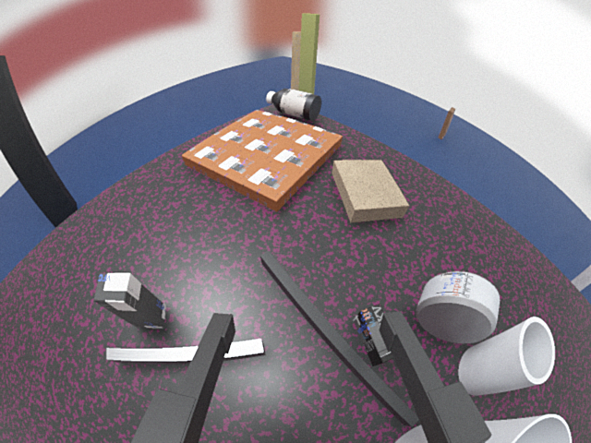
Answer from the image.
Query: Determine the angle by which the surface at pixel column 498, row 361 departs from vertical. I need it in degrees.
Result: 0
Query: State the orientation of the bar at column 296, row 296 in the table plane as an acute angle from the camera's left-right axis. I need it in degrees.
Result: 53
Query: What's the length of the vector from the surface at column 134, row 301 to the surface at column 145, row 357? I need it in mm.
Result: 58
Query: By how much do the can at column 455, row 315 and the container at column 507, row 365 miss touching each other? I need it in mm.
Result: 8
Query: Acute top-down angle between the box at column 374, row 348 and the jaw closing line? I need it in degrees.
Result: 72
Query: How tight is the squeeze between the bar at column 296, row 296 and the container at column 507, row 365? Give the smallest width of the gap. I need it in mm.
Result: 68
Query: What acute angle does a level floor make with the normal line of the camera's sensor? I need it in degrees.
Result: 50
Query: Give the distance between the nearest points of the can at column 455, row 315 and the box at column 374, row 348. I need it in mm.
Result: 33
